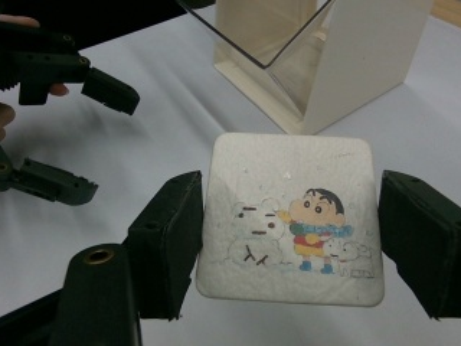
What would you say the width of the coaster is in cm? Return JSON.
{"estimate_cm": 5.0}
Say the depth of the coaster. Answer in cm. Return JSON.
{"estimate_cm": 8.7}
